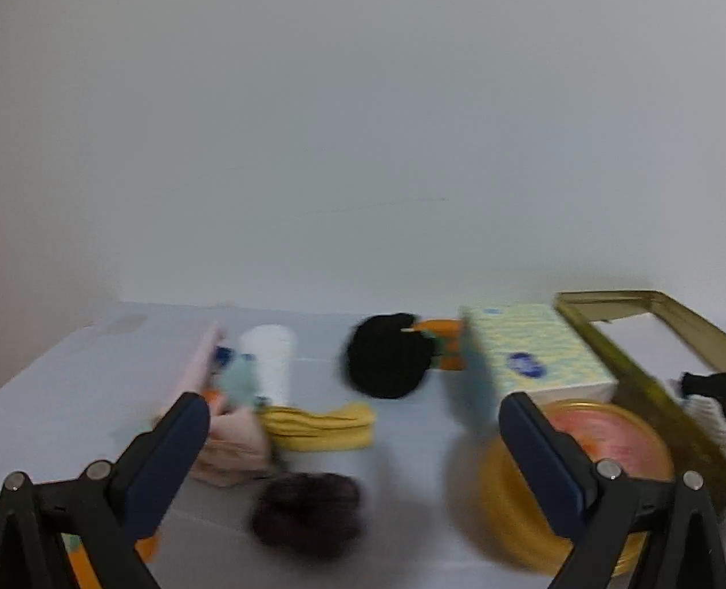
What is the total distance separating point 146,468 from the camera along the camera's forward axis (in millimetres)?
64

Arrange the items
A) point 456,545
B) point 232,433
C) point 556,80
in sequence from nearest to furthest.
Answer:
point 456,545 < point 232,433 < point 556,80

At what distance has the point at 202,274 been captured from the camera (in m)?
0.415

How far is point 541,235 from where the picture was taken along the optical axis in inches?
13.85

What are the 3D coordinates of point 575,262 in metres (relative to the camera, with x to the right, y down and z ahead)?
(0.248, -0.038, 0.358)

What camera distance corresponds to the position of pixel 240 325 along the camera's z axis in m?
0.401

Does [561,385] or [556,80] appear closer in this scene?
[561,385]

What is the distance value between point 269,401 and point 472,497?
0.473ft

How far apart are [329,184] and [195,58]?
0.228 meters

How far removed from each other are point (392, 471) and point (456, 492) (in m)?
0.043

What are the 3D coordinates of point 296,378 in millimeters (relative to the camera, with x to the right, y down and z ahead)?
(-58, 73, 298)

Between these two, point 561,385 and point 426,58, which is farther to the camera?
point 426,58

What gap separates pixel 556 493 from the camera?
0.066 meters

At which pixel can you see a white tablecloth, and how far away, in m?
[77, 362], 0.308 m

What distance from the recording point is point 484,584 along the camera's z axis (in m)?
0.126

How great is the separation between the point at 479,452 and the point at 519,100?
1.077 ft

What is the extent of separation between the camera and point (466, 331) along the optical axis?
300 mm

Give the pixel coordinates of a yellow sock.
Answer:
[320, 425]

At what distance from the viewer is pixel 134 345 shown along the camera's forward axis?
358mm
